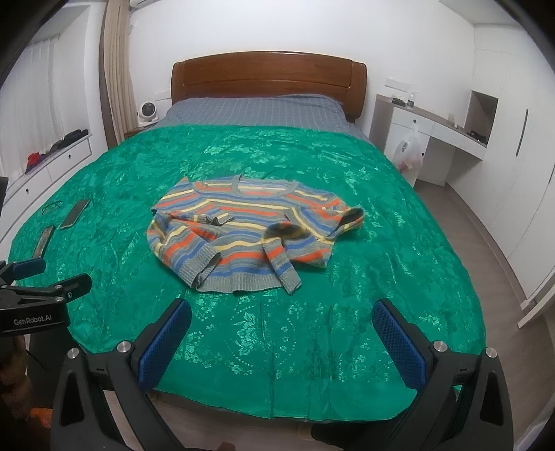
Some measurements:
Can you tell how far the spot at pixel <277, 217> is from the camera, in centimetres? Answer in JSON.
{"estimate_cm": 45.6}
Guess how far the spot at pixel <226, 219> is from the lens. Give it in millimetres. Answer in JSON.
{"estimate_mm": 443}
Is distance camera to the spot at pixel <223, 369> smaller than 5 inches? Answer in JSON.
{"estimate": false}
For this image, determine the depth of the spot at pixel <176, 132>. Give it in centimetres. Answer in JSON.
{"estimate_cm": 103.7}
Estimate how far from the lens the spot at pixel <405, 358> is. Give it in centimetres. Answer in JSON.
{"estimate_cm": 7.1}
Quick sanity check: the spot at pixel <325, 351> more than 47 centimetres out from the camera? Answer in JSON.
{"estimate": false}
